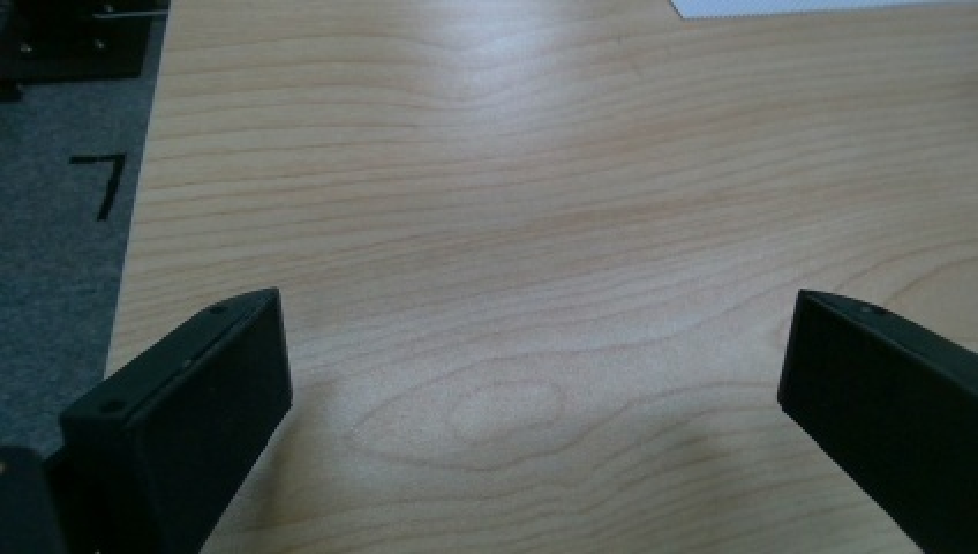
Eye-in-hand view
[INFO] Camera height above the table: 10.3 cm.
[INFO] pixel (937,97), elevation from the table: 0.0 cm.
